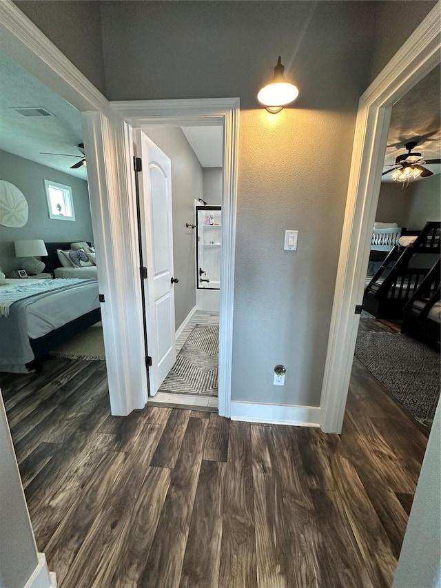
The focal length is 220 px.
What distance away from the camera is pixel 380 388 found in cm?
211

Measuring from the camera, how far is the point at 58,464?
4.42ft

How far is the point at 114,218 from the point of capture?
143 centimetres

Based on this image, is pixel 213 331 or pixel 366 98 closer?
pixel 366 98

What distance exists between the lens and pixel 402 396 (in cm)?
200

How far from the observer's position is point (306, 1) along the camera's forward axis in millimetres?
1145

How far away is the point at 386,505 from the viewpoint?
3.82 feet

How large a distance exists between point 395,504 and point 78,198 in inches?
272

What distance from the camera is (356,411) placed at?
1814mm

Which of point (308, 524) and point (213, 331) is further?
point (213, 331)

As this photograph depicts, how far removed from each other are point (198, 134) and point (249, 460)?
3518 millimetres

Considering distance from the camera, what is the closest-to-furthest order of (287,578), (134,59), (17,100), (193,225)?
1. (287,578)
2. (134,59)
3. (17,100)
4. (193,225)

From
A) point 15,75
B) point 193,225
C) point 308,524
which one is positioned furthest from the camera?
point 193,225

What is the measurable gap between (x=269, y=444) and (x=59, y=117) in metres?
3.96

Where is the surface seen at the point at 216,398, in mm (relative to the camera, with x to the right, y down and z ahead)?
(-39, 908, 1932)

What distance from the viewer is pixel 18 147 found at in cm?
354

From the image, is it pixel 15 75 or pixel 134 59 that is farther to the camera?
pixel 15 75

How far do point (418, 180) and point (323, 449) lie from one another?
6.54m

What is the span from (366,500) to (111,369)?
5.68ft

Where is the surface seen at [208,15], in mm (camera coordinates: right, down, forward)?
(-65, -1489, 1185)

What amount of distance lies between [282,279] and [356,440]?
125 cm

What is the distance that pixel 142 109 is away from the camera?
4.33ft

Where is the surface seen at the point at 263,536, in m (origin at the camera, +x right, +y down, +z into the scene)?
(0.20, 1.13, 1.03)
